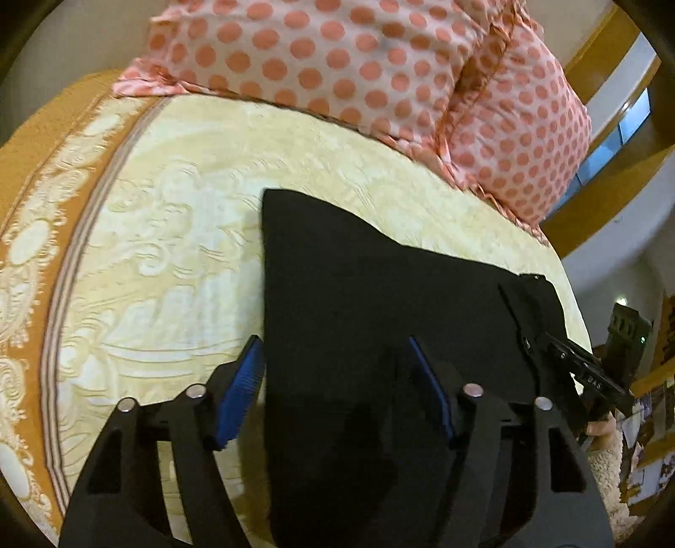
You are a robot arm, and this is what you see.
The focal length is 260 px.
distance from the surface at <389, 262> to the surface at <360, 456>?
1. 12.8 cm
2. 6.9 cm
1
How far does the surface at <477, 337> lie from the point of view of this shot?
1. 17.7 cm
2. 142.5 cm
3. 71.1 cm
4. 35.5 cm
1
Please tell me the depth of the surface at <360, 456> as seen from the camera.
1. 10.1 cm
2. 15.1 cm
1
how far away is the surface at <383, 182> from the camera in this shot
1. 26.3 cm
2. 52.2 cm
1
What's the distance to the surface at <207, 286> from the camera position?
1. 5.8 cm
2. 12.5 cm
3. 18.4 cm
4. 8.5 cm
2
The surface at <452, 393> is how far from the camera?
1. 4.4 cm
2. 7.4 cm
2
